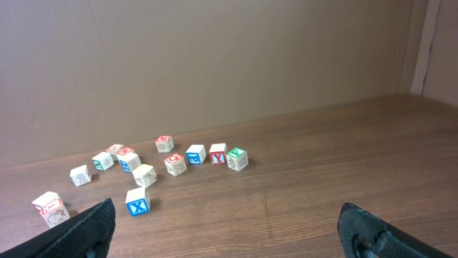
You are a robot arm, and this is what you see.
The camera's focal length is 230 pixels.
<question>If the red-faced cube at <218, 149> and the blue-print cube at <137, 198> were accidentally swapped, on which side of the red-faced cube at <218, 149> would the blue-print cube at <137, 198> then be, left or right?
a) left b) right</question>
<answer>b)</answer>
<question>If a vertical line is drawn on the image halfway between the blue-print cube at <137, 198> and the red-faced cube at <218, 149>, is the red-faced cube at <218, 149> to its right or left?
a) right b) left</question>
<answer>a)</answer>
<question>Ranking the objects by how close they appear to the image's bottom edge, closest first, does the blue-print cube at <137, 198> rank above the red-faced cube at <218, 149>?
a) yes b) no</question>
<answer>a)</answer>
